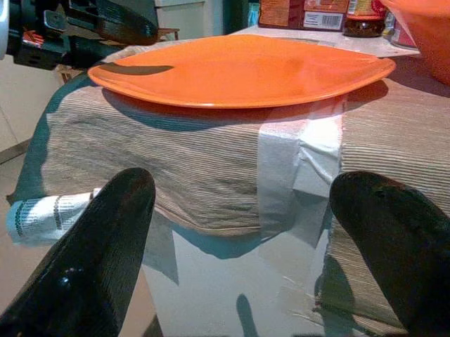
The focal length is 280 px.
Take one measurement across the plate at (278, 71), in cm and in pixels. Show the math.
True span ≈ 21.2 cm
Opposite edges: (88, 71), (391, 71)
Span in pixels = 391 - 88 = 303 px
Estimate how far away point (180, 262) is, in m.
0.321
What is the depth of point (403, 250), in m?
0.068
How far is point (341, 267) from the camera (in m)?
0.183
